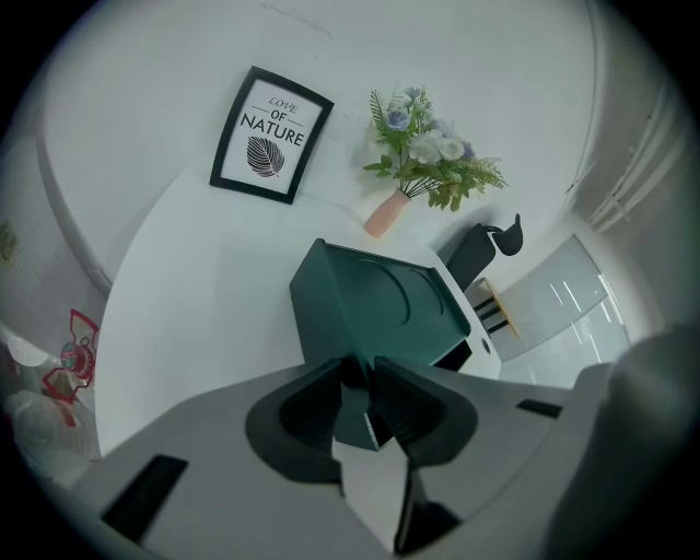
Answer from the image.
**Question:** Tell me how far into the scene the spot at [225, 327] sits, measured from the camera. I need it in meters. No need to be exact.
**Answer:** 0.13 m

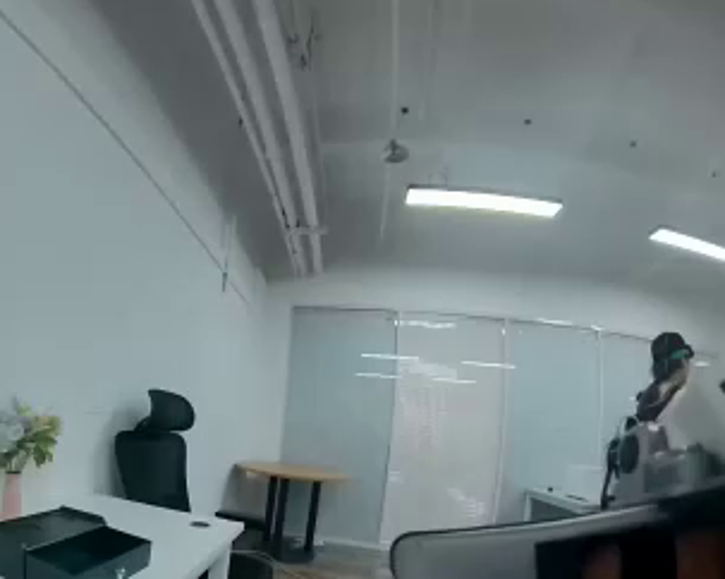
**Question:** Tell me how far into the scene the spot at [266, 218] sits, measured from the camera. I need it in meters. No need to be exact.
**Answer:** 3.64 m

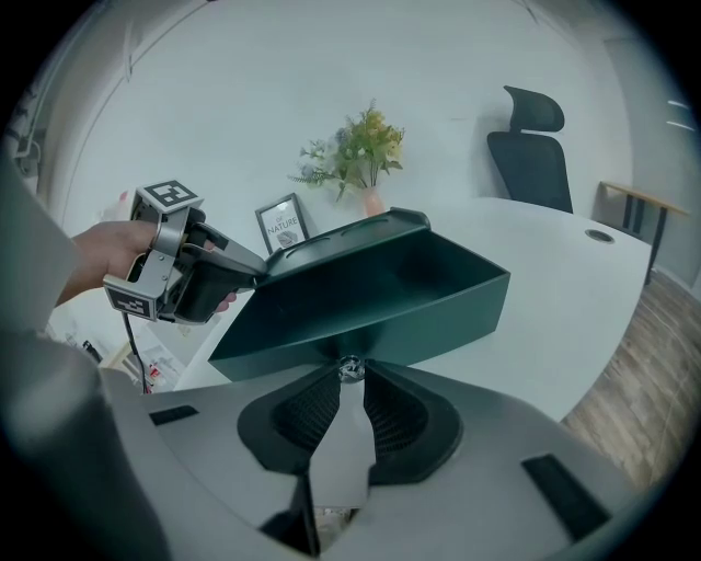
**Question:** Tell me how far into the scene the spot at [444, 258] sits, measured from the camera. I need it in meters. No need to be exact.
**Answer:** 0.16 m

